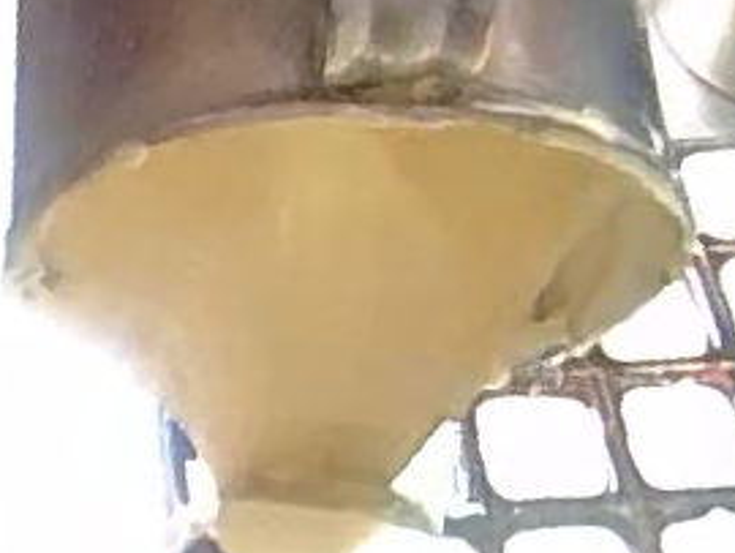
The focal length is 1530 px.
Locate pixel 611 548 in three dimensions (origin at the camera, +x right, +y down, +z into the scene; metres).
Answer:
(0.096, 0.108, 0.618)

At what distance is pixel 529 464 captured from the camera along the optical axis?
0.64m

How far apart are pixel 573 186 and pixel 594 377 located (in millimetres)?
270

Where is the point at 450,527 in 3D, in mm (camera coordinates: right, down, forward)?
(32, 98, 608)

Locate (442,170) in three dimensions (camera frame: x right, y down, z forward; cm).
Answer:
(2.1, -2.9, 42.7)

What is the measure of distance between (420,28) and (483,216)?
0.15 metres

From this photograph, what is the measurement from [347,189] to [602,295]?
9.0cm

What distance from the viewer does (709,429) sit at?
0.65 metres

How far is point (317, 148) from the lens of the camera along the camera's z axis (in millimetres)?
446

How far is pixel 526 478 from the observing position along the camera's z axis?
63.7cm

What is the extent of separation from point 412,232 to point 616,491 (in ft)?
0.78

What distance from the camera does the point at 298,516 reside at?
1.442ft

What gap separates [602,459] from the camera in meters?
0.64

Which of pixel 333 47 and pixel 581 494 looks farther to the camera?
pixel 581 494

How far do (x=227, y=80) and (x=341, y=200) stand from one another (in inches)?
6.07

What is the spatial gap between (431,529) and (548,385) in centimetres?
9.3

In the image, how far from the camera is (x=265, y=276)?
1.523 ft

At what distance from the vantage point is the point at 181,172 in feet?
1.54

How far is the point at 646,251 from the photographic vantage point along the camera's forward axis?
383 mm
